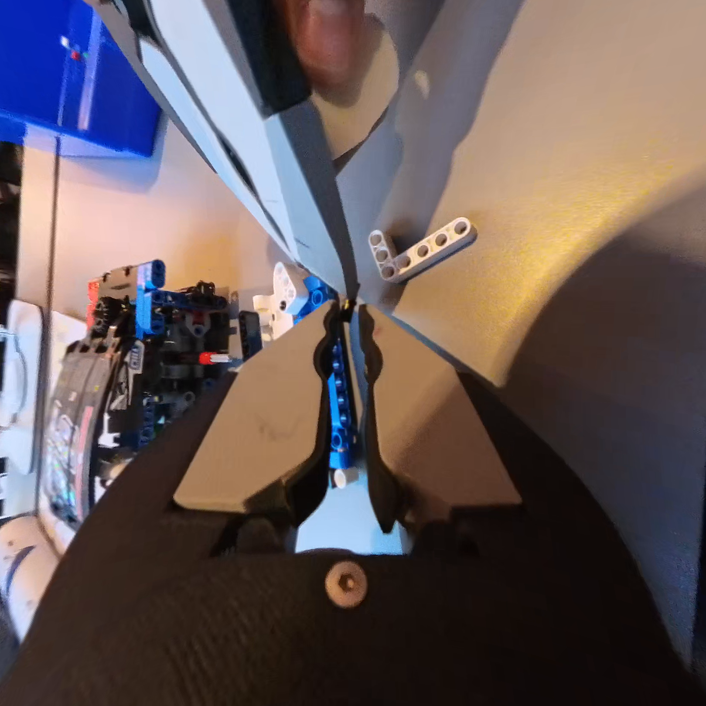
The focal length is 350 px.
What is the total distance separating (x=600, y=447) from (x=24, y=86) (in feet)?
2.022

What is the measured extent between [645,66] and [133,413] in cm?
23.7

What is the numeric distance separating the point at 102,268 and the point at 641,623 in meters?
0.419

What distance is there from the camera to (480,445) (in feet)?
0.249

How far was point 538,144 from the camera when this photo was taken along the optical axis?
0.384ft

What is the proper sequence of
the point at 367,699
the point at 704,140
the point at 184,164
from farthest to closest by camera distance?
the point at 184,164 → the point at 704,140 → the point at 367,699

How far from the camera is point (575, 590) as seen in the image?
0.054 metres

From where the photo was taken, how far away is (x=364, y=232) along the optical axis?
0.159 m

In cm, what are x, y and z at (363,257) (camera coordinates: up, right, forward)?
(4.5, 0.5, 15.9)

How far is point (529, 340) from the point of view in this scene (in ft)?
0.394

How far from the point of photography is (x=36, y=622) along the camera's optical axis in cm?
5.1

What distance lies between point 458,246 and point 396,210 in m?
0.035

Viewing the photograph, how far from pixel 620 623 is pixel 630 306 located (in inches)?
3.40

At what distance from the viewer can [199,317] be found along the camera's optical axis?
0.211 m

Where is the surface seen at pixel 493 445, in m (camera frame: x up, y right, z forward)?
(-0.019, 0.030, 0.076)

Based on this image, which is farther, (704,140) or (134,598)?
(704,140)

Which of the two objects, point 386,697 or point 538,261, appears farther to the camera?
point 538,261

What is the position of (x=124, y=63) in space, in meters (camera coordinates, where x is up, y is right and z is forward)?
(0.201, -0.157, 0.232)

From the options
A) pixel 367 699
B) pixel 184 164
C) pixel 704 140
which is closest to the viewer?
pixel 367 699

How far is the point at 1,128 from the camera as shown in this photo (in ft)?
0.927

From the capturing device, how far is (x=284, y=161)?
3.53 inches
